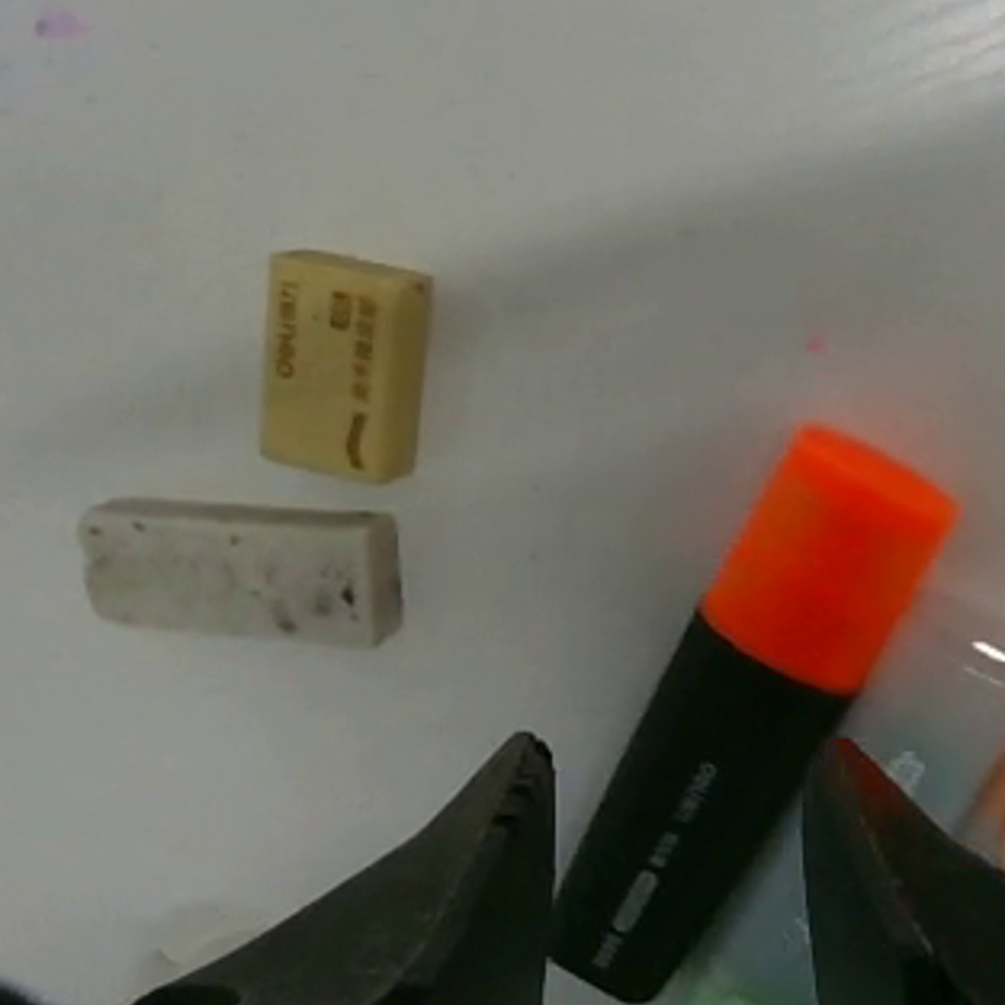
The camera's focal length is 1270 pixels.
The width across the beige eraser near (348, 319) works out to 23 millimeters.
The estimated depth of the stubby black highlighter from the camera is 179 millimeters.
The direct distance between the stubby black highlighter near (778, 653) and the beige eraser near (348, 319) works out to 79 millimeters.
